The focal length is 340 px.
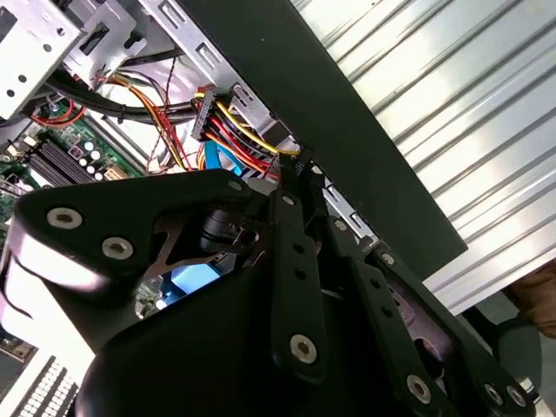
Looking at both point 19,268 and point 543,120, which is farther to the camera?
point 543,120

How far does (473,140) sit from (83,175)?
15.88 inches

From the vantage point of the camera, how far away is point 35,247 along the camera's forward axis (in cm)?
6.3

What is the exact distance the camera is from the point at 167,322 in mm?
65

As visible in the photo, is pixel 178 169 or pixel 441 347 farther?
pixel 178 169

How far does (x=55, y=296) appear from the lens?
2.52 inches

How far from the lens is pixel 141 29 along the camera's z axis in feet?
1.00

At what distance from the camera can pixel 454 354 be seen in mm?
90

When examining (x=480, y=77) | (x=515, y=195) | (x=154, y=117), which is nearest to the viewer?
(x=154, y=117)

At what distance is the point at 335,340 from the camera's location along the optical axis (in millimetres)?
78

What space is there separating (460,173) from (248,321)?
37.6 centimetres

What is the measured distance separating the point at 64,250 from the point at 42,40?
147 millimetres

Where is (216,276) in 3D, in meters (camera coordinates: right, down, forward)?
(-0.039, 0.046, 0.225)

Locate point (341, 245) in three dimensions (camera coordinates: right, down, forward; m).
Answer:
(0.022, 0.013, 0.114)

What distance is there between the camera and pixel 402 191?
18.8 centimetres

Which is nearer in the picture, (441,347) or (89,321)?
(89,321)

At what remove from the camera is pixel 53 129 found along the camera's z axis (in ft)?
1.06

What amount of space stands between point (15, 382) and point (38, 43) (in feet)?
1.29

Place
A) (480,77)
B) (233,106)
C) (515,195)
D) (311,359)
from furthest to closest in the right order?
(515,195)
(480,77)
(233,106)
(311,359)

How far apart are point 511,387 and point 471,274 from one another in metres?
0.41

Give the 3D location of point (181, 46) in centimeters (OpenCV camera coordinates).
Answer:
(-4.4, -7.4, 15.8)

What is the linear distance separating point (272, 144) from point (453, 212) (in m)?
0.30

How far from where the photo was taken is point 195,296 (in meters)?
0.07
